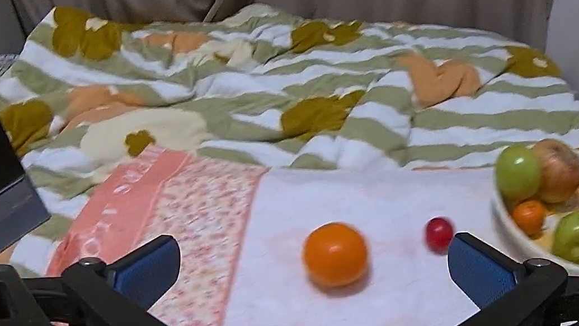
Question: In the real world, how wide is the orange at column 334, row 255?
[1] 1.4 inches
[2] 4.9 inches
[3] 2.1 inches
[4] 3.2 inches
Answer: [3]

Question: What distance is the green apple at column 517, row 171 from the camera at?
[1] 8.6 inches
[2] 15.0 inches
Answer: [2]

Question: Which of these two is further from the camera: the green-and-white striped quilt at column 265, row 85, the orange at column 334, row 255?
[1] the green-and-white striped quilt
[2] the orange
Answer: [1]

